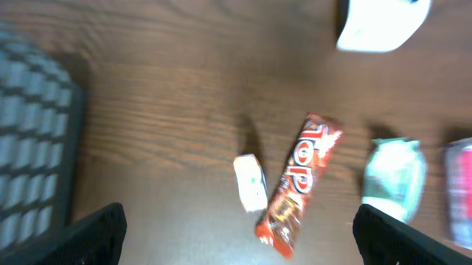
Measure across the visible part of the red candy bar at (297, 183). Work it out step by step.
Physical size ≈ 17.3 cm
Endpoints: (272, 245), (324, 118)
Size in the image = √((324 − 272)² + (245 − 118)²) = 137 px
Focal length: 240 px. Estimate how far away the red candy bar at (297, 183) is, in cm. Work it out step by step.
Depth = focal length × physical size / size in the image = 240 × 17.3 / 137 = 30.3 cm
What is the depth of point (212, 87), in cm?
33.5
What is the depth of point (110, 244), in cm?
9.1
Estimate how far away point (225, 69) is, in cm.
33.9
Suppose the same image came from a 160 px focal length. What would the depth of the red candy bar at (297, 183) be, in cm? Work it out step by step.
Depth = focal length × physical size / size in the image = 160 × 17.3 / 137 = 20.2 cm
